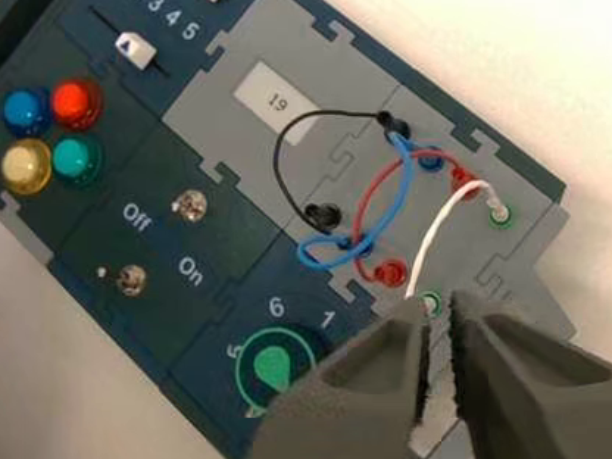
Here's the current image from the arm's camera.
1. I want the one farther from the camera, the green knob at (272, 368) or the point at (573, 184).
the point at (573, 184)
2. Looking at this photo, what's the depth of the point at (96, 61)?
39.2 cm
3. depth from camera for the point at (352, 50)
33.6 cm
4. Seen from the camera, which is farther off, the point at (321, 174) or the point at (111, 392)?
the point at (111, 392)
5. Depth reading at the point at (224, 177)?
35.6 cm
